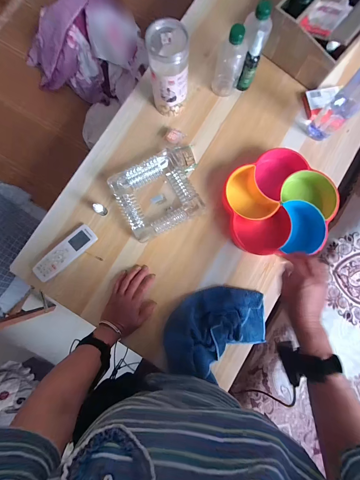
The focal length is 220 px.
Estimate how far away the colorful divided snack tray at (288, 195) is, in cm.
53.5
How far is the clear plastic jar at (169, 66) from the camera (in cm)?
50.2
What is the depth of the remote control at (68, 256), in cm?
51.8
